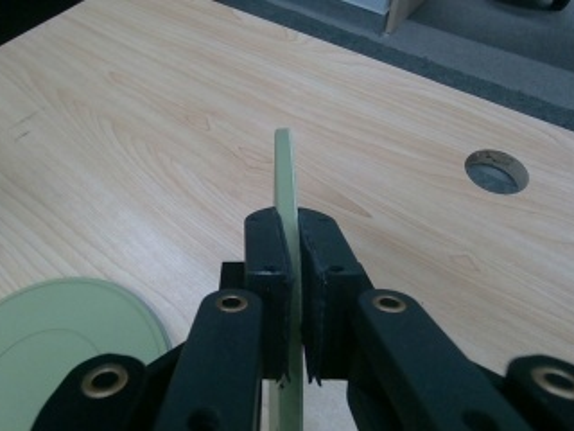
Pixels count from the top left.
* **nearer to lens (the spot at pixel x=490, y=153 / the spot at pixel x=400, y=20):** The spot at pixel x=490, y=153.
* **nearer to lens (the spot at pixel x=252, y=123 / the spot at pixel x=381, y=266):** The spot at pixel x=381, y=266.
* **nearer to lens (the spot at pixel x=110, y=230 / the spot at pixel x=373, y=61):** The spot at pixel x=110, y=230.
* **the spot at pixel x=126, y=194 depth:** 32 centimetres.
